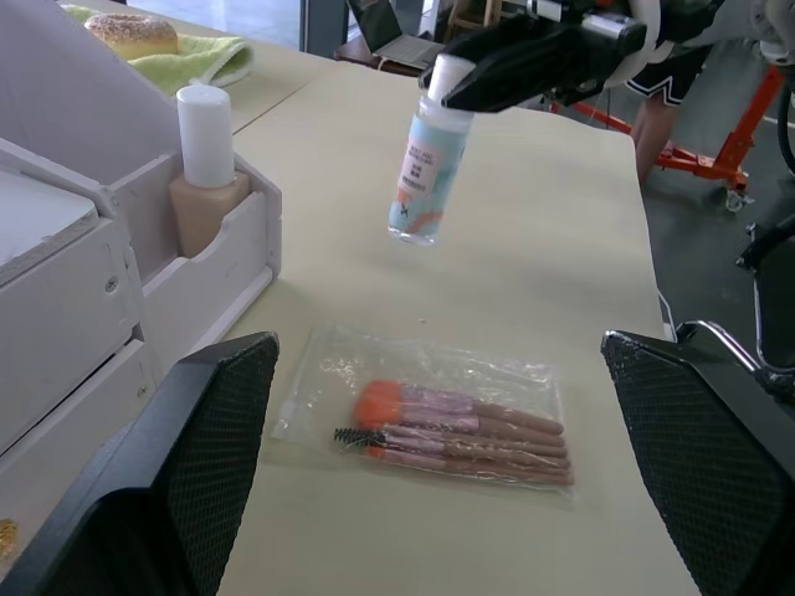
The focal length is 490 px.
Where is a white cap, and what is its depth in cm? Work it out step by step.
Position in the image: (203, 104)
Endpoints: (202, 85), (210, 188)
Size in pixels = sqrt((210 - 202)^2 + (188 - 85)^2) = 103 px
Actual size ≈ 4.9 cm
Distance from the camera = focal length * actual size / size in pixels = 490 * 4.9 / 103 = 23.3 cm
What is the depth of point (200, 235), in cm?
26.7
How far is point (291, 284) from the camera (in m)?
0.321
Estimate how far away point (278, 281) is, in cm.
32.3
